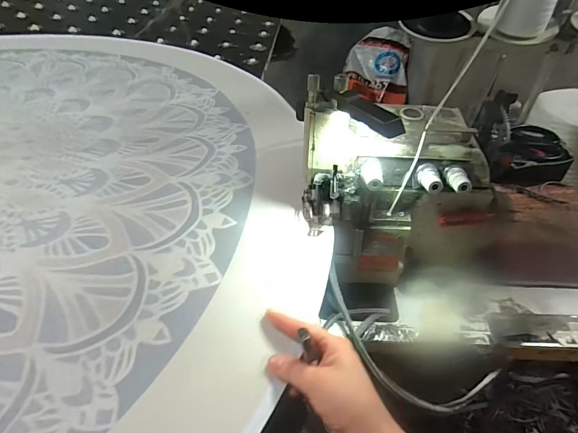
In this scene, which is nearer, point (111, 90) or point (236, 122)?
point (236, 122)

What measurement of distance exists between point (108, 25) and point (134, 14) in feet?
0.383

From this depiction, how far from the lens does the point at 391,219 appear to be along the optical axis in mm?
459

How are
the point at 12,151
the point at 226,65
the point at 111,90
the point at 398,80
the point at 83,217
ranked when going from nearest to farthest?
1. the point at 83,217
2. the point at 12,151
3. the point at 111,90
4. the point at 226,65
5. the point at 398,80

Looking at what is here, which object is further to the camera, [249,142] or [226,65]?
[226,65]

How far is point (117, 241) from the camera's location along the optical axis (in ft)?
1.416

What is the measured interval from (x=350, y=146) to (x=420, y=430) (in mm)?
514

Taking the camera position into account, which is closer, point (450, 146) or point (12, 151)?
point (450, 146)

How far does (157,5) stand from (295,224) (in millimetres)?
1075

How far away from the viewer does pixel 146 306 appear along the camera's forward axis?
0.385 m

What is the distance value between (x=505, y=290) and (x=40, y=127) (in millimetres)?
773

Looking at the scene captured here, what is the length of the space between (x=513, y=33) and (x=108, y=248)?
656mm

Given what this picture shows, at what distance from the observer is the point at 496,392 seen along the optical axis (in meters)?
0.941

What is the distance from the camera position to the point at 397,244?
0.469 m

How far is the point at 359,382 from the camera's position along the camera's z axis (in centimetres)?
31.5

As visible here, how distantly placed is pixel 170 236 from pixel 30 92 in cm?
49.6

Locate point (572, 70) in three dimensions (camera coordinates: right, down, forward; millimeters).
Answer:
(756, -388, 915)

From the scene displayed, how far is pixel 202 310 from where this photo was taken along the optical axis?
388 millimetres

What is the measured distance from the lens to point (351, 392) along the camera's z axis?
309mm

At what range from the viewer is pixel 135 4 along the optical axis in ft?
3.872

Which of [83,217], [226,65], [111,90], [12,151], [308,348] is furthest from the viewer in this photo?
[226,65]

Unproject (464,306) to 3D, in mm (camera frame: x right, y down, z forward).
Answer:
(251, 128, 500)

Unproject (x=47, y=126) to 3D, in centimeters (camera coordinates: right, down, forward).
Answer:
(-39.1, -14.8, 62.1)
